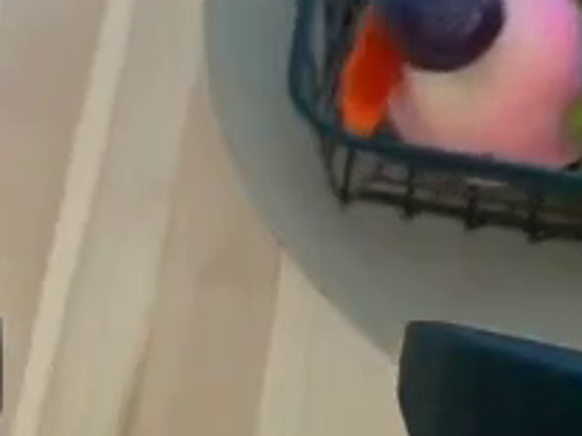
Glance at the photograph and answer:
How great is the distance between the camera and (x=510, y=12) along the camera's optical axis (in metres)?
0.341

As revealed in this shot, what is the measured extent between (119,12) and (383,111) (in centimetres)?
13.4

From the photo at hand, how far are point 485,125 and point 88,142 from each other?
16.2 cm

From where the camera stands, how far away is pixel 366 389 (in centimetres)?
36.7

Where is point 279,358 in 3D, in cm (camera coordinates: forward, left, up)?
(36.8, 0.6, -5.6)

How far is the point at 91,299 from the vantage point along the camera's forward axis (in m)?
0.367

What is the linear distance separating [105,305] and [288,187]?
0.091 meters

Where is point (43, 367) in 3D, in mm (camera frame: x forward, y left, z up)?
(357, 100, -60)

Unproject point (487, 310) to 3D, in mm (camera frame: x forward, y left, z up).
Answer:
(380, -75, -37)

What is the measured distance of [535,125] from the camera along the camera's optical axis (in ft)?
1.111

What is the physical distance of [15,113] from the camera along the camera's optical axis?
0.388m

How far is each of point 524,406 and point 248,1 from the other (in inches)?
13.39

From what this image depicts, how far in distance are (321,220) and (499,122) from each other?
8.4 centimetres

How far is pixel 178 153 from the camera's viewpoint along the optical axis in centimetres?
38.9

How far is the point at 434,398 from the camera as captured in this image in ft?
0.366

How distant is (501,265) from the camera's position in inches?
15.21

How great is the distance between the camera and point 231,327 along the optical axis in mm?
369
